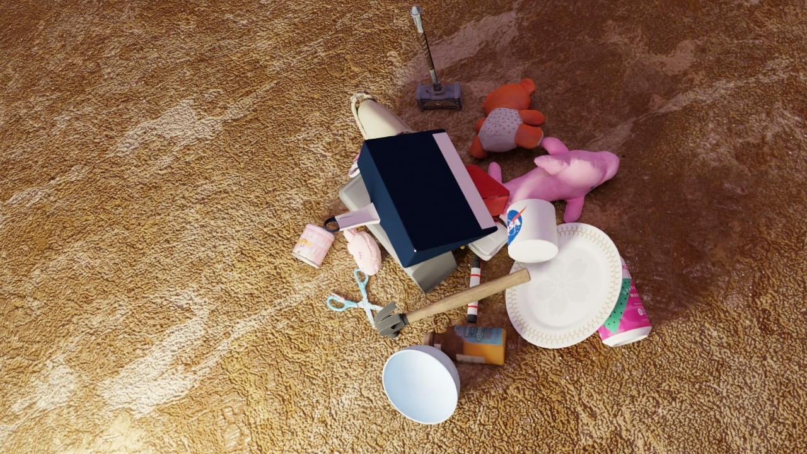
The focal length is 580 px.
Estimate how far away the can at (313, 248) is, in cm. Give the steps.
Edges: (322, 227), (303, 262)
Physical size ≈ 8.4 cm
Size in pixels = √((322 - 303)² + (262 - 227)²) = 40 px
Distance from the camera = focal length × physical size / size in pixels = 580 × 8.4 / 40 = 121.8 cm
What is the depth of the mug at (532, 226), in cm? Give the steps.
Edges: (532, 198), (532, 263)
Physical size ≈ 12.4 cm
Size in pixels = 263 - 198 = 65 px
Distance from the camera = focal length × physical size / size in pixels = 580 × 12.4 / 65 = 110.6 cm
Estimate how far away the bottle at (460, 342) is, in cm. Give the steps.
Edges: (423, 340), (506, 346)
Physical size ≈ 15.7 cm
Size in pixels = √((506 - 423)² + (346 - 340)²) = 83 px
Distance from the camera = focal length × physical size / size in pixels = 580 × 15.7 / 83 = 109.7 cm
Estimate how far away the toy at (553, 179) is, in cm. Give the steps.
Edges: (488, 173), (619, 160)
Physical size ≈ 26.1 cm
Size in pixels = √((619 - 488)² + (173 - 160)²) = 132 px
Distance from the camera = focal length × physical size / size in pixels = 580 × 26.1 / 132 = 114.7 cm
